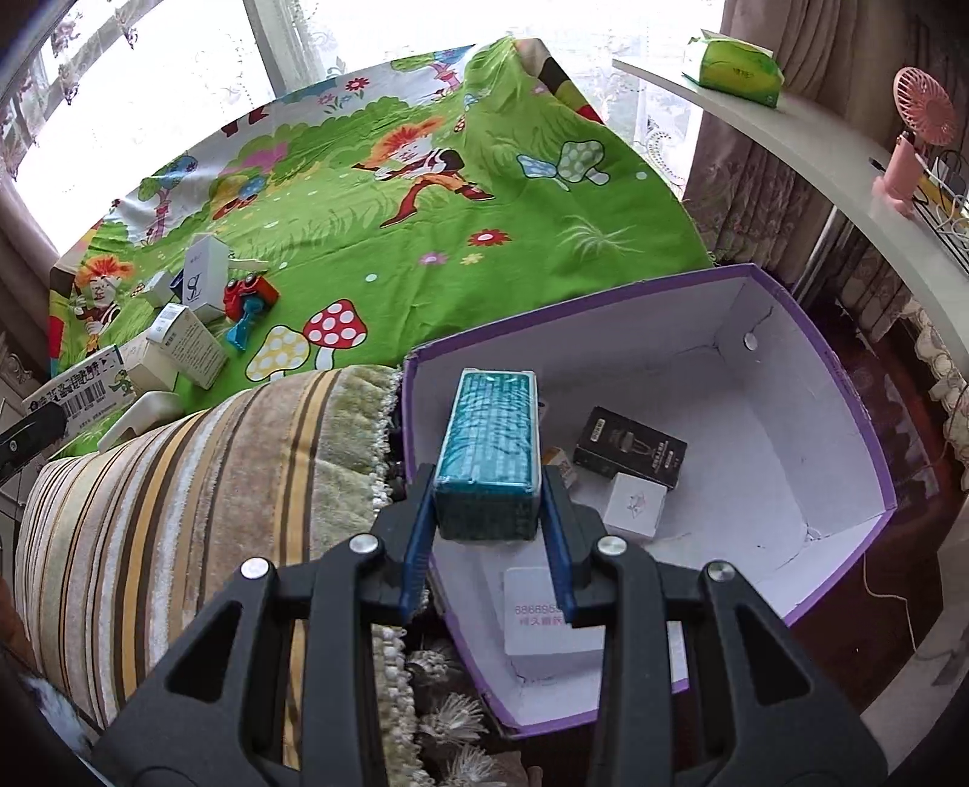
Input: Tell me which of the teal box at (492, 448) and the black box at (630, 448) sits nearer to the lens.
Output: teal box
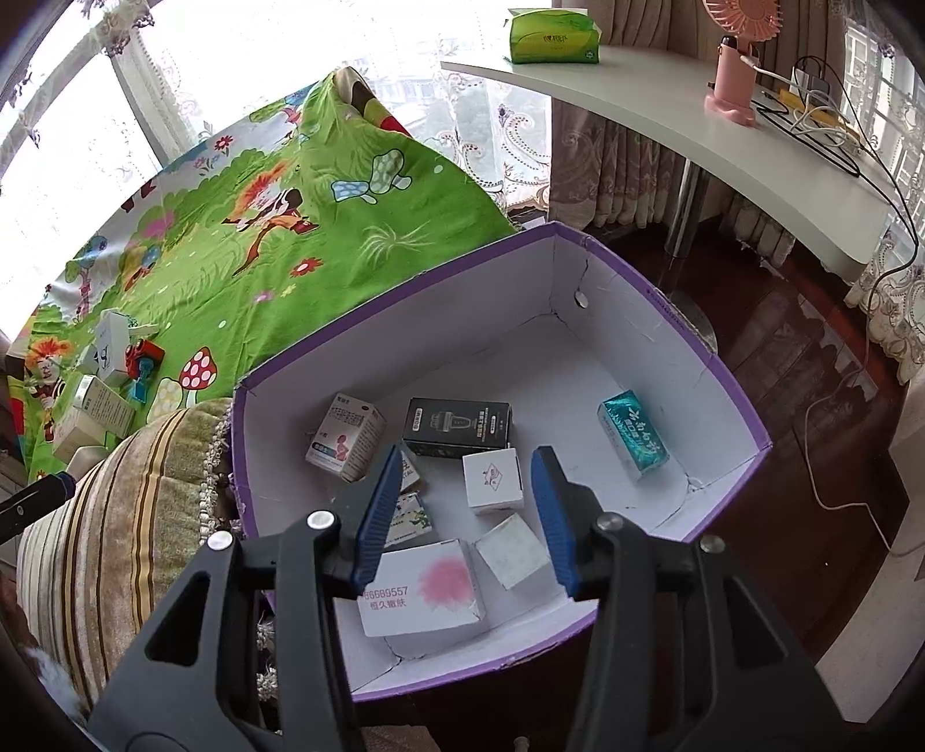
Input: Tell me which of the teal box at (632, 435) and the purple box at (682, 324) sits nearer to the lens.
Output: purple box
